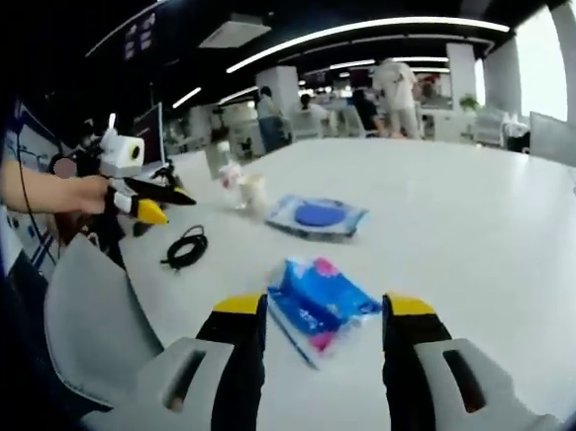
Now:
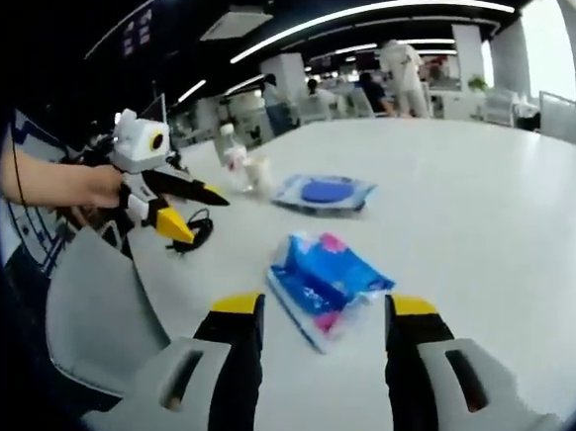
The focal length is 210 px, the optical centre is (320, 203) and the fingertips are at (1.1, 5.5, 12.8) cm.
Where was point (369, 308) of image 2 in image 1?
[360, 330]
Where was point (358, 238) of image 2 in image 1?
[350, 263]
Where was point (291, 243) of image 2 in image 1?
[287, 267]
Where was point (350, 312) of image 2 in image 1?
[343, 333]
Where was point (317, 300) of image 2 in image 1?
[312, 321]
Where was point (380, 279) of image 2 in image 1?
[370, 302]
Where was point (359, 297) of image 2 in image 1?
[352, 320]
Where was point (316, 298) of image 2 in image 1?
[311, 319]
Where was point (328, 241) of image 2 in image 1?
[321, 266]
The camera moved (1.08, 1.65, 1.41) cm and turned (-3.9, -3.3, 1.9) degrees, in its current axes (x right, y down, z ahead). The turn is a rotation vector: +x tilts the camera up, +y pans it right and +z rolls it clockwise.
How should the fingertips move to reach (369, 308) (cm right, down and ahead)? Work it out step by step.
In image 1: (360, 330)
Lens distortion: too large to triangulate
Estimated depth: about 19.5 cm
Right of the camera: about 5.1 cm
Down from the camera: about 10.9 cm
Offset = (right, down, depth) - fingertips = (5.1, 10.9, 19.5) - (1.1, 5.5, 12.8) = (4.0, 5.4, 6.7) cm
Between the fingers? no
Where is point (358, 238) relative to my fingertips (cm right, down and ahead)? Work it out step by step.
In image 1: (350, 263)
Lens distortion: small
Without the rotation = (350, 263) rotated by (3.9, 3.3, -1.9) degrees = (364, 247)
Disparity in y = 247 - 238 = 9 px, too small to triangulate
Estimated depth: about 29.4 cm
Right of the camera: about 5.5 cm
Down from the camera: about 5.0 cm
Offset = (right, down, depth) - fingertips = (5.5, 5.0, 29.4) - (1.1, 5.5, 12.8) = (4.4, -0.5, 16.6) cm
Between the fingers? no
